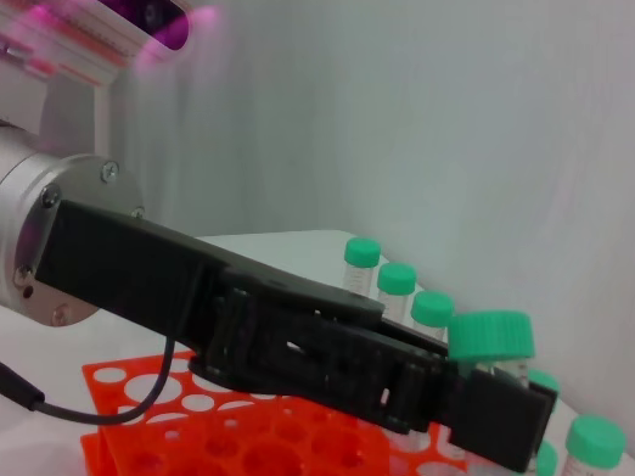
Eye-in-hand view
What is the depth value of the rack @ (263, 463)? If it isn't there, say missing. Depth: 357 millimeters.
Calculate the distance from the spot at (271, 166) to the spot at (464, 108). About 347 millimeters apart.
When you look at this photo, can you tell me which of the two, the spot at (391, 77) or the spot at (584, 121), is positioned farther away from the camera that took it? The spot at (391, 77) is further away.
